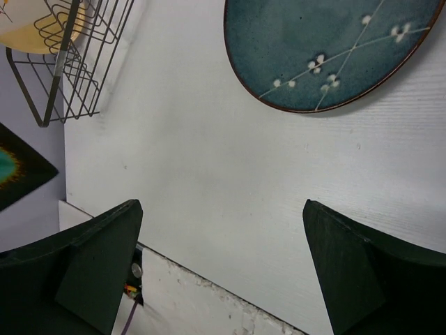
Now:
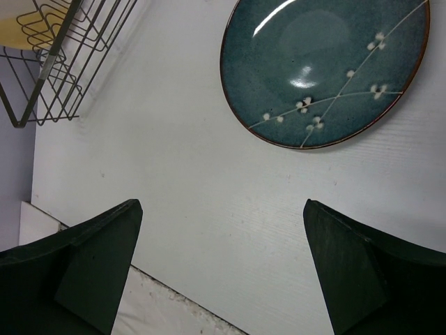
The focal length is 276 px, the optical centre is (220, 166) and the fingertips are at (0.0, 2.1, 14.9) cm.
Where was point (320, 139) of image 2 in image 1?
[337, 98]
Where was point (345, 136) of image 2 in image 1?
[365, 90]
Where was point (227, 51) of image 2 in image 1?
[230, 19]
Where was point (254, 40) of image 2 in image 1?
[257, 3]
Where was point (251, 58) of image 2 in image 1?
[256, 24]
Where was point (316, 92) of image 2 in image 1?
[329, 47]
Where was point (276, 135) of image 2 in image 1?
[288, 101]
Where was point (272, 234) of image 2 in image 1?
[294, 210]
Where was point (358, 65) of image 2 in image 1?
[374, 8]
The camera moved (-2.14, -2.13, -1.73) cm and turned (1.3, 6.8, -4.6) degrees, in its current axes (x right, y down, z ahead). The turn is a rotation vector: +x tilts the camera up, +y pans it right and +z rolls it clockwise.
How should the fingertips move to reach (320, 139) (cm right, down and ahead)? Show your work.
Same point in image 1: (337, 98)
Lens distortion: small
Without the rotation = (337, 98) rotated by (-1.3, -6.8, 4.6) degrees = (304, 115)
Shift in y = 115 - 139 = -24 px
Pixels from centre = 115 - 166 = -51 px
Depth = (focal length · move down - pixels from centre · move ahead) / shift = (276 · (-2.13) - (-51) · (-1.73)) / (-24) = (-587.88 - 88.23) / (-24) = -676.11 / (-24) = 28.2 cm
Right of the camera = (x - centre x) · depth / focal length = (320 - 220) · 28.2 / 276 = 10.2 cm
Down from the camera = (y - centre y) · depth / focal length = (139 - 166) · 28.2 / 276 = -2.8 cm
Offset = (right, down, depth) - fingertips = (10.2, -2.8, 28.2) - (0.0, 2.1, 14.9) = (10.2, -4.9, 13.3) cm
Is that point where the fingertips would close? no
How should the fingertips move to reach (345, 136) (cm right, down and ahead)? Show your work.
Same point in image 1: (365, 90)
Lens distortion: small
Without the rotation = (365, 90) rotated by (-1.3, -6.8, 4.6) degrees = (330, 110)
Shift in y = 110 - 136 = -26 px
Pixels from centre = 110 - 166 = -56 px
Depth = (focal length · move down - pixels from centre · move ahead) / shift = (276 · (-2.13) - (-56) · (-1.73)) / (-26) = (-587.88 - 96.88) / (-26) = -684.76 / (-26) = 26.3 cm
Right of the camera ≈ 12.1 cm
Down from the camera ≈ -2.9 cm
Offset = (right, down, depth) - fingertips = (12.1, -2.9, 26.3) - (0.0, 2.1, 14.9) = (12.1, -5.0, 11.4) cm
Is that point where the fingertips would close? no
